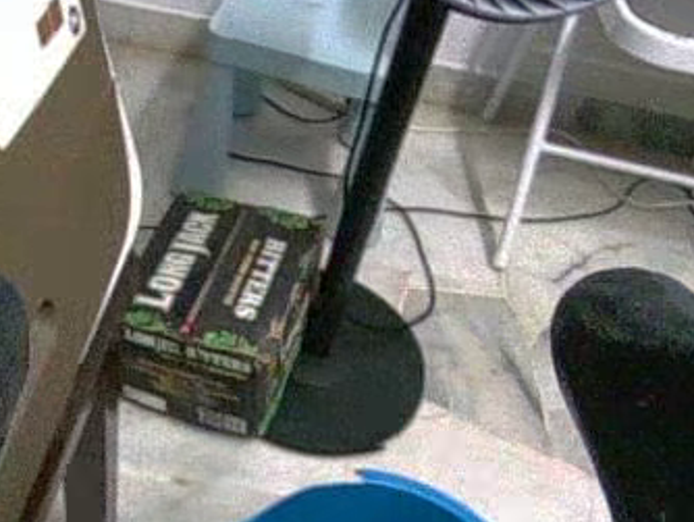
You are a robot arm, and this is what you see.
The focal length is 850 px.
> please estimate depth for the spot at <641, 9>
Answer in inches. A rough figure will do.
~43 inches
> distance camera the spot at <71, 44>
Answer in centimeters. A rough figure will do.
~33 centimeters
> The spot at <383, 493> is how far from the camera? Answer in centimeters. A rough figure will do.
~69 centimeters
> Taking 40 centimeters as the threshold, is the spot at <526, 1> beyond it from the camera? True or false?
true
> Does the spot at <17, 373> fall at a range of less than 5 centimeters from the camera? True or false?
false
